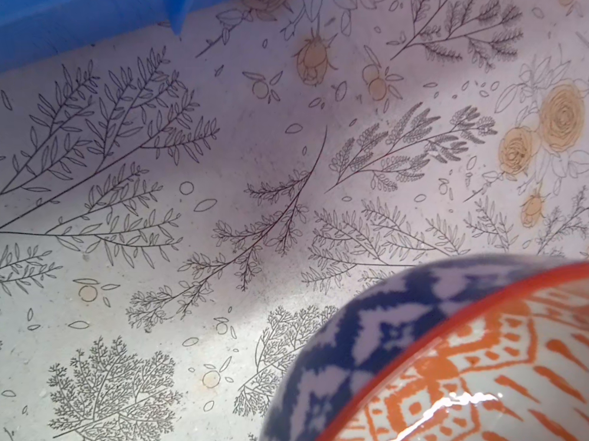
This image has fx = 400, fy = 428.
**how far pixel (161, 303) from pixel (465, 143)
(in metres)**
I get 0.190 m.

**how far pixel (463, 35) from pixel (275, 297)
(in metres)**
I get 0.169 m.

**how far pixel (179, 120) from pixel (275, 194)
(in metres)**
I get 0.056 m.

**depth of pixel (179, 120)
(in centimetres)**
I'd estimate 17.8 cm.

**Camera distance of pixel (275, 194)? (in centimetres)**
Close to 19.9 cm.

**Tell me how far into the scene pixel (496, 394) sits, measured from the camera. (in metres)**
About 0.130 m from the camera.

